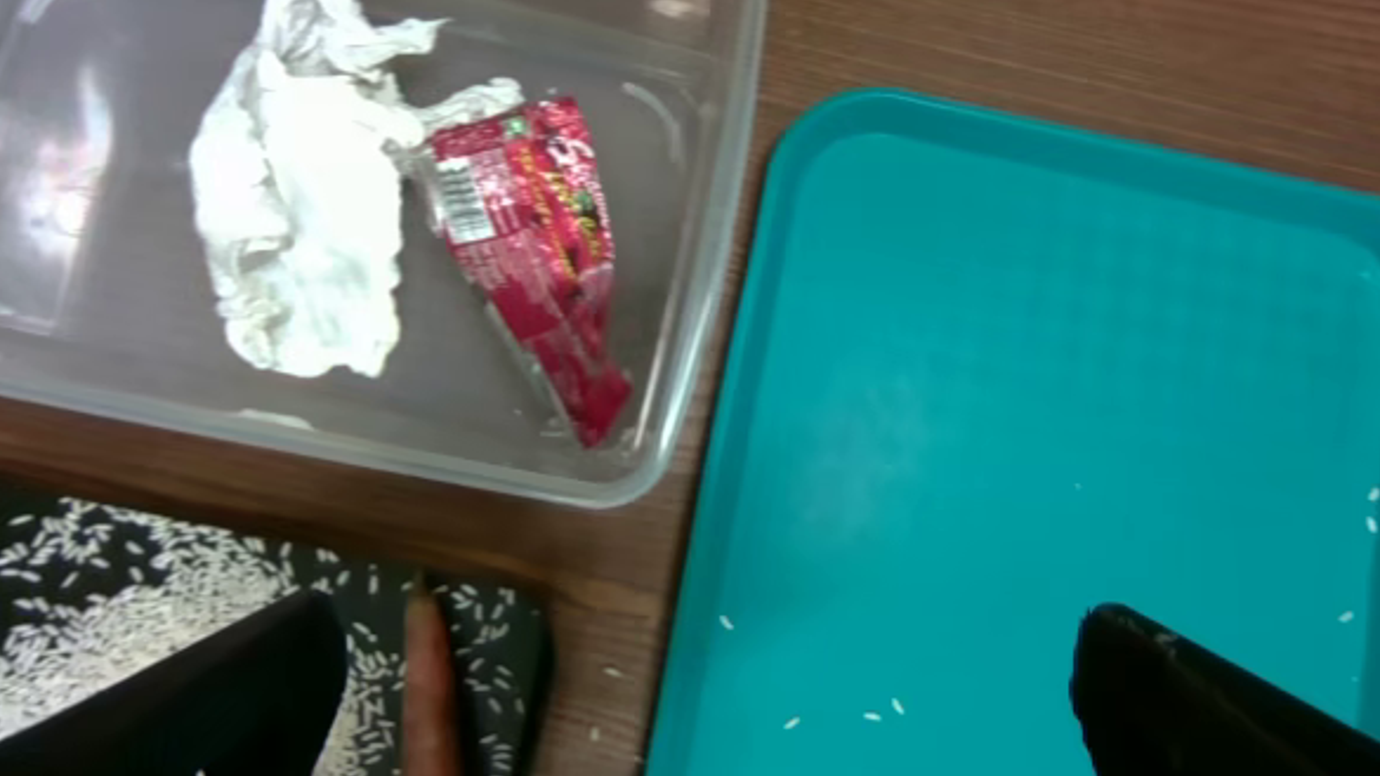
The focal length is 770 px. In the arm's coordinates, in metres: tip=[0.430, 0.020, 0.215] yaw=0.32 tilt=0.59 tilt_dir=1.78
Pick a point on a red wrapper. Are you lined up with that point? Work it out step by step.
Red wrapper: pixel (517, 199)
Spot straight below the gripper: (669, 512)
Offset right in the picture: about -0.061 m
Offset up in the picture: about 0.120 m
Picture right, in the arm's axes = (cos(yaw), sin(yaw)) = (cos(0.32), sin(0.32)) = (0.949, 0.315)
Picture up, in the arm's axes = (-sin(yaw), cos(yaw)) = (-0.315, 0.949)
Move = offset right * picture right + offset up * picture up = -0.061 * (0.949, 0.315) + 0.120 * (-0.315, 0.949) = (-0.096, 0.095) m
Goal = tip + move = (0.430, 0.020) + (-0.096, 0.095) = (0.334, 0.115) m
Distance to move = sqrt((-0.096)^2 + 0.095^2) = 0.135 m
Lined up (within 0.02 m)? 0.135 >= 0.02, so no
